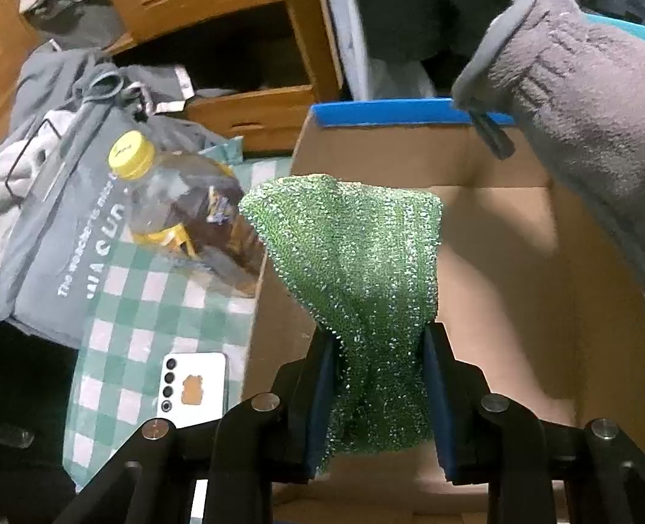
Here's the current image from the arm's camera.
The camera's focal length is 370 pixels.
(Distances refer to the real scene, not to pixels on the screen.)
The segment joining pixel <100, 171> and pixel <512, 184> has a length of twenty inches.
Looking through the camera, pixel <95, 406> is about thirteen inches away.
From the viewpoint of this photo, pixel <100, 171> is seventeen inches away.
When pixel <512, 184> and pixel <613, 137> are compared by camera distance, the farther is pixel <512, 184>.
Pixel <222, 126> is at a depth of thirty-three inches.
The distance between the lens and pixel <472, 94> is four inches.
